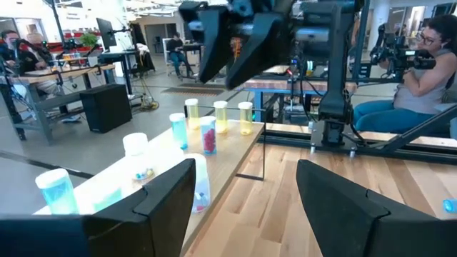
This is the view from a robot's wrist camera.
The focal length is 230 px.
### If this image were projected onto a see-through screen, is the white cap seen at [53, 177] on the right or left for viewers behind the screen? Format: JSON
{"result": "right"}

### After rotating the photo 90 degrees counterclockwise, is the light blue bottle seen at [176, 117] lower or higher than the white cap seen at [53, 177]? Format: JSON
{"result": "higher"}

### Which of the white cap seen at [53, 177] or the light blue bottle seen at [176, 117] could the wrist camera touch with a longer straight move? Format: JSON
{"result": "the light blue bottle"}

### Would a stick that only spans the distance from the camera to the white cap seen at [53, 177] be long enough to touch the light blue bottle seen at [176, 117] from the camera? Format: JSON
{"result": "no"}

